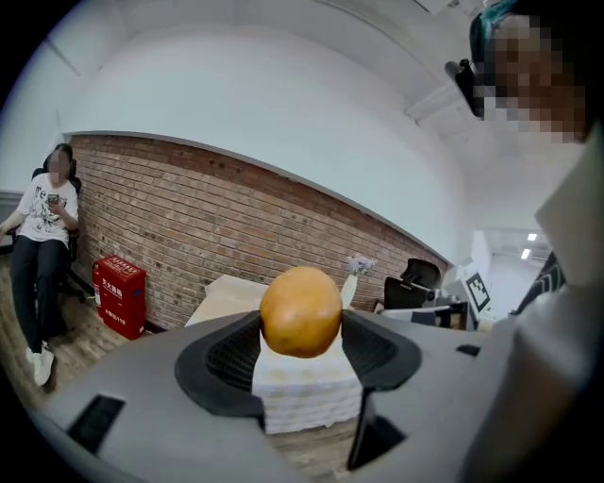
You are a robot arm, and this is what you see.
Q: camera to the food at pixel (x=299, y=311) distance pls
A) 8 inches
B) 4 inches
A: B
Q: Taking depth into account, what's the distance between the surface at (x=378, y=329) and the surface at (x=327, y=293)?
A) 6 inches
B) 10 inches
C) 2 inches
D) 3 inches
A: C
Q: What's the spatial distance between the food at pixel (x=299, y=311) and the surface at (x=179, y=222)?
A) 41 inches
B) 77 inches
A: A
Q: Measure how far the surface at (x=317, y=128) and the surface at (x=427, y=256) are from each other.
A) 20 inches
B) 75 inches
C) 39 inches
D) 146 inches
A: B
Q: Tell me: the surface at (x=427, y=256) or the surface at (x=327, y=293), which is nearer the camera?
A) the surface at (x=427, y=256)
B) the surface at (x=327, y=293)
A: B
